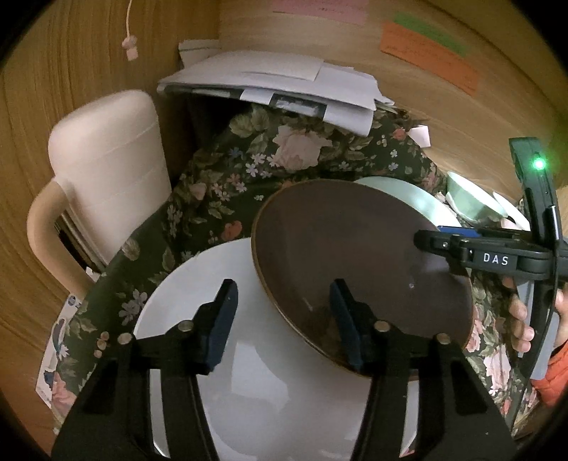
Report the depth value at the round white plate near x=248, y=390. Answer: 0.105 metres
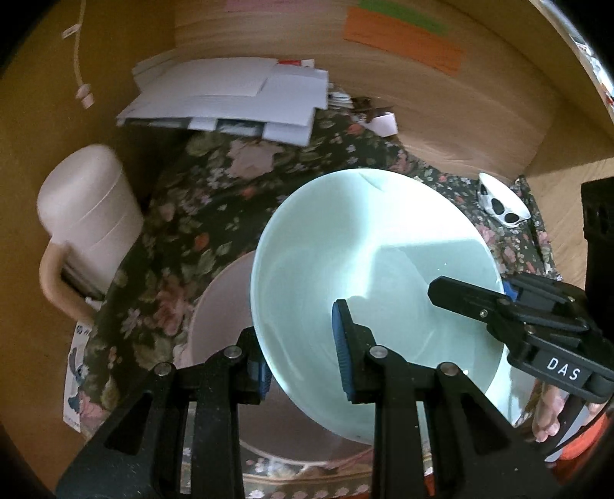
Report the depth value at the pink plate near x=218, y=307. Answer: 0.139 metres
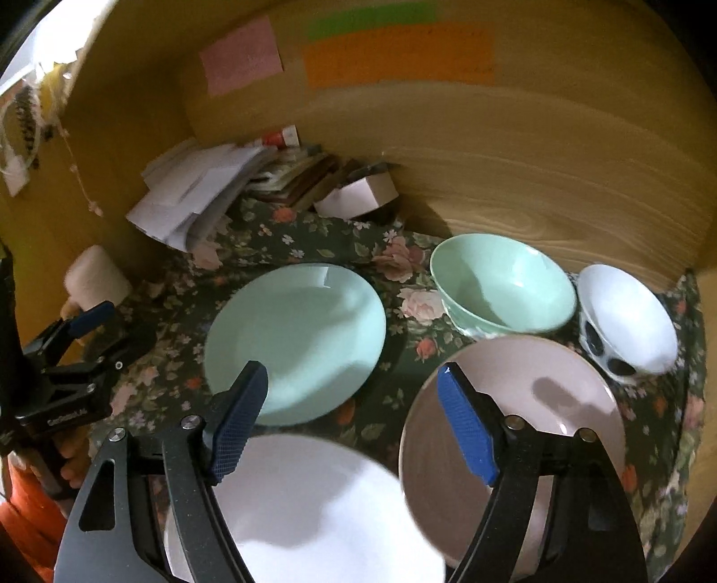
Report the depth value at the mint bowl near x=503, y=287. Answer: 0.267 metres
